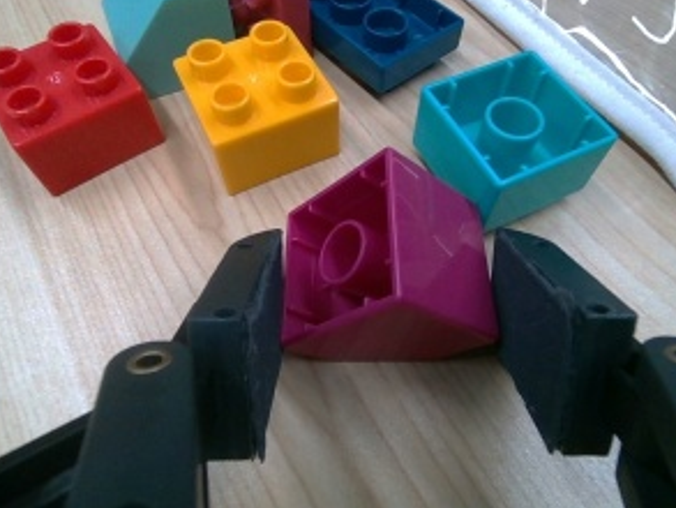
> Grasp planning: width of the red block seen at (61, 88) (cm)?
about 3.1 centimetres
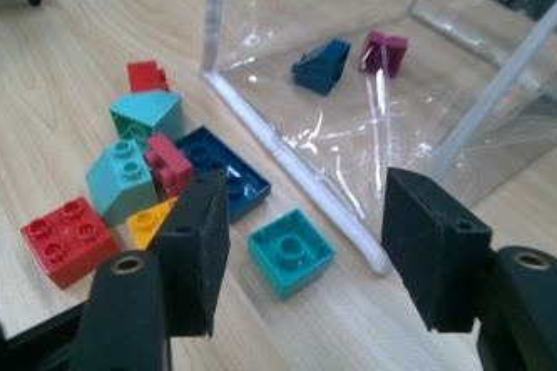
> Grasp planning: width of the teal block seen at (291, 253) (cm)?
about 3.4 centimetres
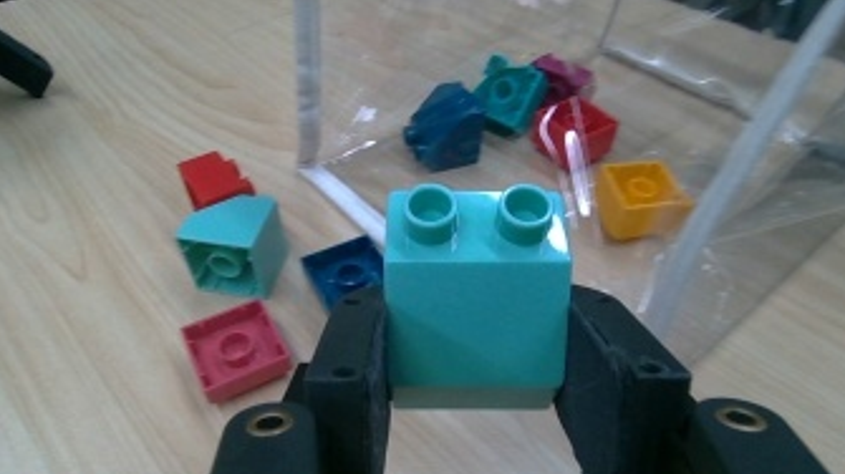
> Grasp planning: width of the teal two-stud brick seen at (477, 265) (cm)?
about 3.1 centimetres
